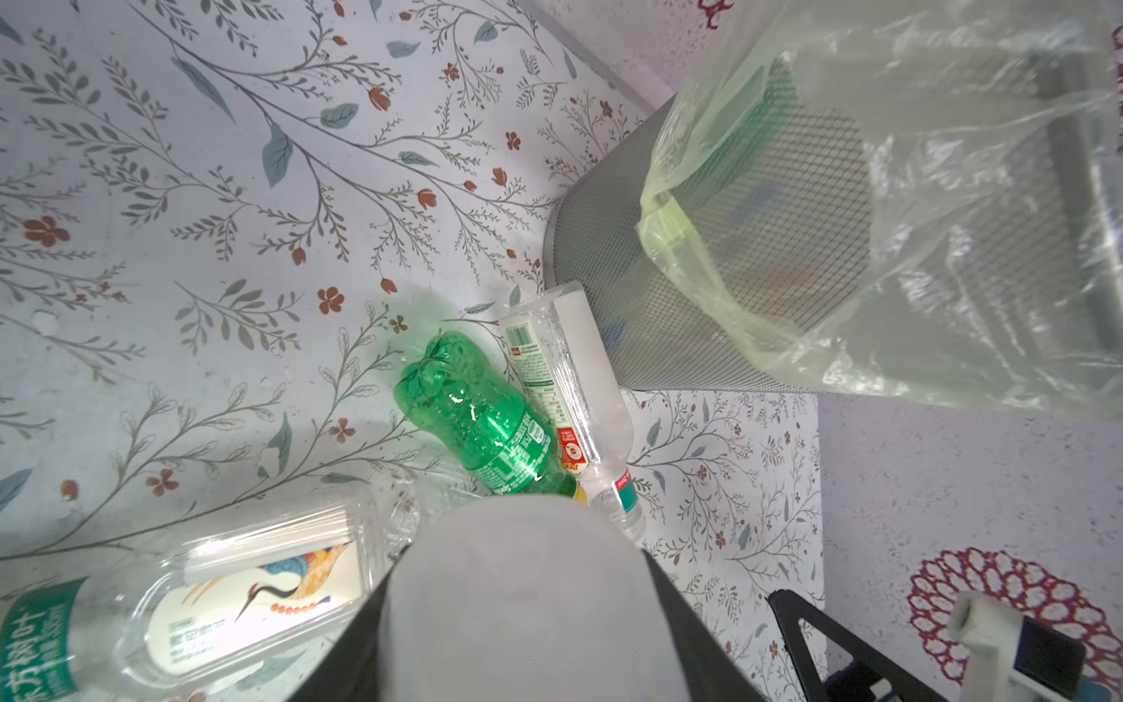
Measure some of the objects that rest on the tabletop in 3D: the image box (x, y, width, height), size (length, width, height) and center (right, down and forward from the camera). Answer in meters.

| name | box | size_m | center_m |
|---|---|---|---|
| green plastic bottle | [394, 332, 183, 165] | [0.137, 0.052, 0.062] | [-0.053, 0.055, 0.269] |

